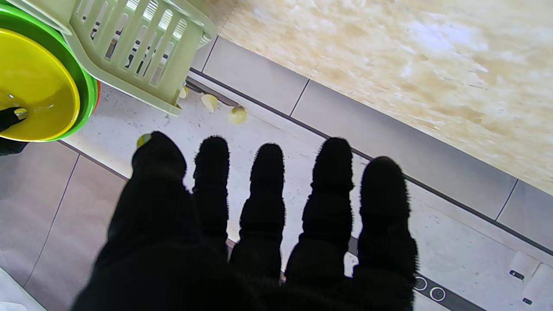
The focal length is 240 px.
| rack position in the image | (143, 52) |
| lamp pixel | can't see any lamp |
